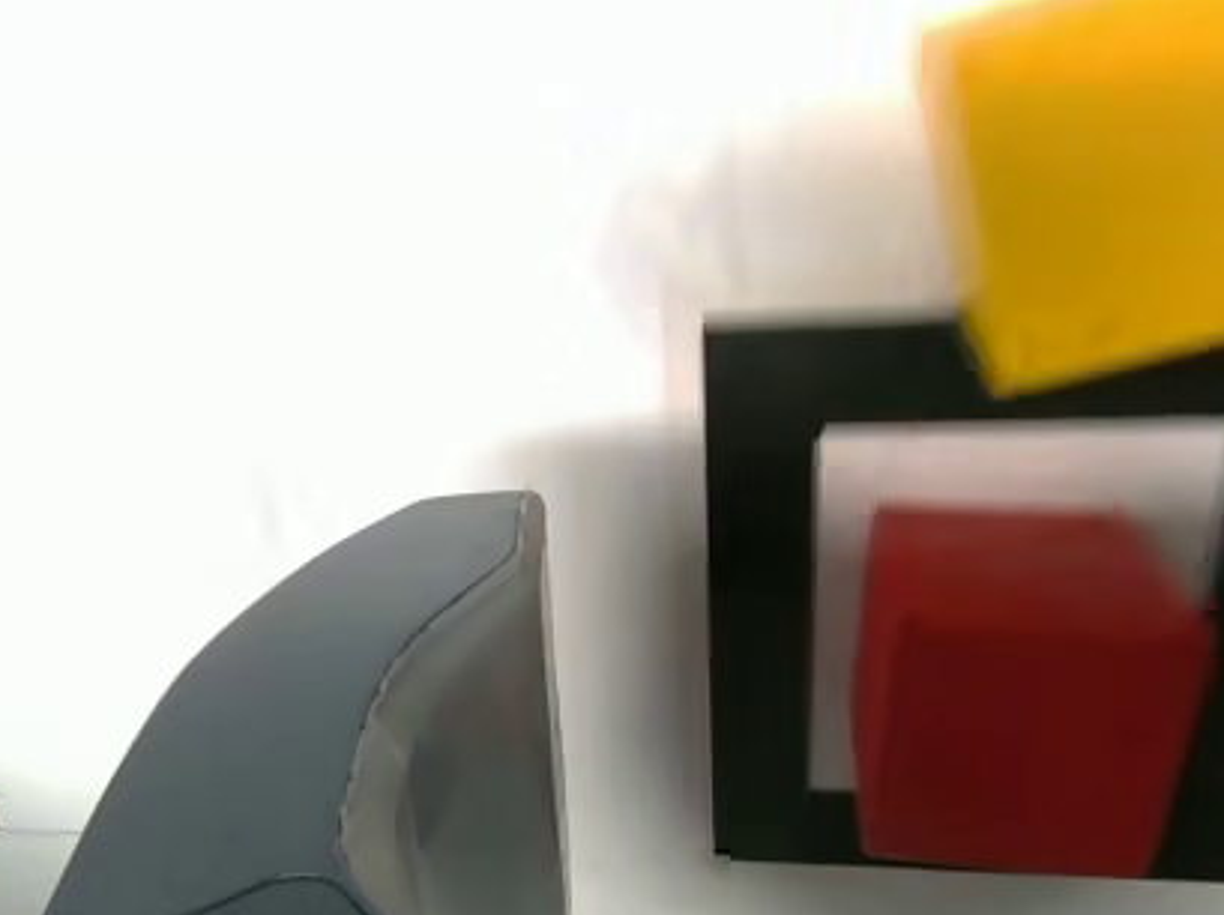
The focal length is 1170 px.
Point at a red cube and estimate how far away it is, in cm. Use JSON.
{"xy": [1033, 689], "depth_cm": 15.7}
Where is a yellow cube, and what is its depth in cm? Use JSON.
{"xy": [1165, 151], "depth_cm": 12.3}
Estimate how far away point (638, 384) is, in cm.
18.6
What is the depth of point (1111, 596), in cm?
15.9
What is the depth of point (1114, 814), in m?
0.164
